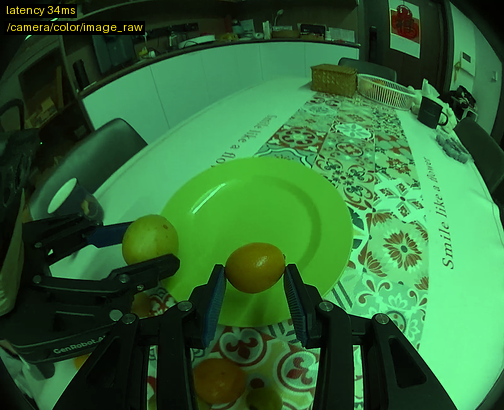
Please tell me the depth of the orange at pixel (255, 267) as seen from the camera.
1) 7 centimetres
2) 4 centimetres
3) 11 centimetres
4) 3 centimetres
3
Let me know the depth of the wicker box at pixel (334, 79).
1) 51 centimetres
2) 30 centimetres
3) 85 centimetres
1
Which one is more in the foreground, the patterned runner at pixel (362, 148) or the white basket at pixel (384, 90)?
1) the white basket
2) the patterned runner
2
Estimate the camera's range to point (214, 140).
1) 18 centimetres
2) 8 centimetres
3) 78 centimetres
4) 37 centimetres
4
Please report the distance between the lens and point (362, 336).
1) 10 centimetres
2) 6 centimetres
2
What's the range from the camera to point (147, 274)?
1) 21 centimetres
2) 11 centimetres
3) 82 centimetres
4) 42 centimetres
2
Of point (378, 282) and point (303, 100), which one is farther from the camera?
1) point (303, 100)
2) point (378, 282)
1
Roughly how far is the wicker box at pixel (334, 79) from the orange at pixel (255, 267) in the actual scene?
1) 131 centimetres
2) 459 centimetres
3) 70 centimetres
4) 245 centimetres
3
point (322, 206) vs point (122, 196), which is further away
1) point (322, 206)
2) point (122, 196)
2
